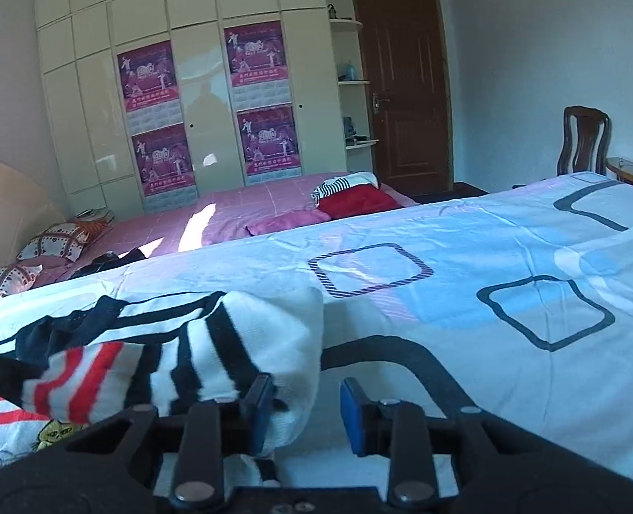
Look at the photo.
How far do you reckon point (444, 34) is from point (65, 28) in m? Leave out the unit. 3.13
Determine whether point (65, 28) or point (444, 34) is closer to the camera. point (65, 28)
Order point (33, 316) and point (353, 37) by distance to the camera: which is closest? point (33, 316)
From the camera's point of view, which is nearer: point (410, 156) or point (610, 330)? point (610, 330)
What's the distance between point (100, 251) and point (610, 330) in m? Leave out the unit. 1.88
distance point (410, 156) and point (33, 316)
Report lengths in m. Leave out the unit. 3.26
